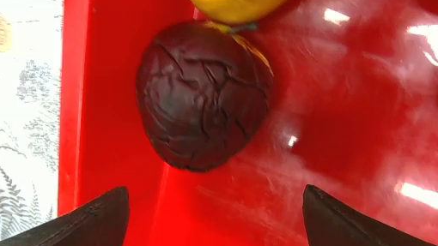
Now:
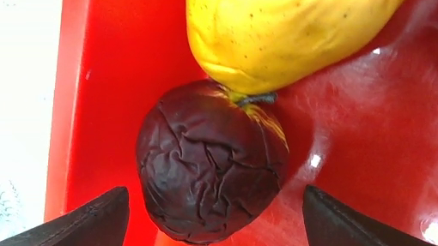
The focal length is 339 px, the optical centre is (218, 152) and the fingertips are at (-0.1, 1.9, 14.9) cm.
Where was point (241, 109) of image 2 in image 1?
[230, 36]
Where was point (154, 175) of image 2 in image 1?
[158, 98]
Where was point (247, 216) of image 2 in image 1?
[243, 135]
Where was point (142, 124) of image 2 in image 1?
[141, 59]
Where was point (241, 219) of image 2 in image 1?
[238, 138]
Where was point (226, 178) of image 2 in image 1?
[224, 91]
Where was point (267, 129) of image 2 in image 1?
[253, 54]
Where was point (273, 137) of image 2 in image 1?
[259, 61]
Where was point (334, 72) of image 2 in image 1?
[306, 1]
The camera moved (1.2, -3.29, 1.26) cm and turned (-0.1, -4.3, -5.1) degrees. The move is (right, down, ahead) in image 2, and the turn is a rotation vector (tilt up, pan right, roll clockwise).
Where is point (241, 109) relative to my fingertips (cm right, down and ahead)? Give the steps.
Match in image 1: (230, 36)
Lens distortion: small
With the camera's turn undone = (230, 36) rotated by (0.1, 4.3, 5.1) degrees = (266, 37)
Shift in y = 37 - 109 = -72 px
Pixels from centre = 37 - 152 = -115 px
Depth = (focal length * move down - pixels from centre * move ahead) / shift = (339 * (-3.29) - (-115) * 1.26) / (-72) = (-1115.31 - (-144.9)) / (-72) = -970.41 / (-72) = 13.5 cm
Right of the camera = (x - centre x) * depth / focal length = (241 - 218) * 13.5 / 339 = 0.9 cm
Down from the camera = (y - centre y) * depth / focal length = (109 - 152) * 13.5 / 339 = -1.7 cm
Offset = (right, down, depth) - fingertips = (0.9, -1.7, 13.5) - (-0.1, 1.9, 14.9) = (1.0, -3.6, -1.4) cm
Is that point where the fingertips would close? no
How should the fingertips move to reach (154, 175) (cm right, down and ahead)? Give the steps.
Match in image 1: (158, 98)
Lens distortion: small
With the camera's turn undone = (158, 98) rotated by (0.1, 4.3, 5.1) degrees = (189, 94)
Shift in y = 94 - 175 = -81 px
Pixels from centre = 94 - 152 = -58 px
Depth = (focal length * move down - pixels from centre * move ahead) / shift = (339 * (-3.29) - (-58) * 1.26) / (-81) = (-1115.31 - (-73.08)) / (-81) = -1042.23 / (-81) = 12.9 cm
Right of the camera = (x - centre x) * depth / focal length = (154 - 218) * 12.9 / 339 = -2.4 cm
Down from the camera = (y - centre y) * depth / focal length = (175 - 152) * 12.9 / 339 = 0.9 cm
Offset = (right, down, depth) - fingertips = (-2.4, 0.9, 12.9) - (-0.1, 1.9, 14.9) = (-2.3, -1.0, -2.0) cm
Is that point where the fingertips would close? no
